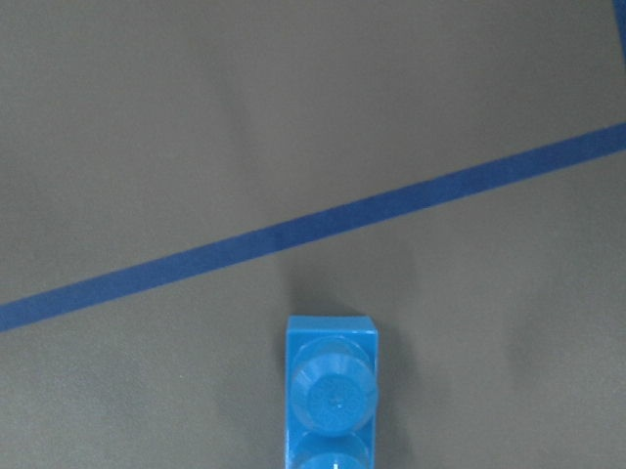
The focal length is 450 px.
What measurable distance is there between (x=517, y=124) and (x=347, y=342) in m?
0.100

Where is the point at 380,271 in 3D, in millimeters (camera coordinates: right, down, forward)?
(25, 13, 172)

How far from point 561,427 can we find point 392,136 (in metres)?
0.134

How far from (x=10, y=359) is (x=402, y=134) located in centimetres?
17.1

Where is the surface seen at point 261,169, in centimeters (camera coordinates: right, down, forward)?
(-1.9, -2.5, 16.7)

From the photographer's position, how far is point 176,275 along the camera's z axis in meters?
0.171

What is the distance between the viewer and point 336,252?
0.561 ft

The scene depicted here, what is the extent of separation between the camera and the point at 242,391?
17.7 centimetres

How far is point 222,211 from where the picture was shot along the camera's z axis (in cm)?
16.8

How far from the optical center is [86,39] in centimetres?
16.0

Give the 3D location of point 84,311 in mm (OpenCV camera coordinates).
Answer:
(-87, 28, 172)

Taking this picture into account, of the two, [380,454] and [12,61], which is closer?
[12,61]

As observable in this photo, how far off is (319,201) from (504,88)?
0.257 ft

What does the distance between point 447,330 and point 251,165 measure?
9.7 cm

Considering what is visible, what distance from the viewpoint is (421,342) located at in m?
0.176

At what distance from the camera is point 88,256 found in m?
0.170

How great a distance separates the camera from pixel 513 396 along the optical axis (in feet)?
0.589

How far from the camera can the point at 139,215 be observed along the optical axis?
0.168 meters

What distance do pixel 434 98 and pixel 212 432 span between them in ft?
0.502
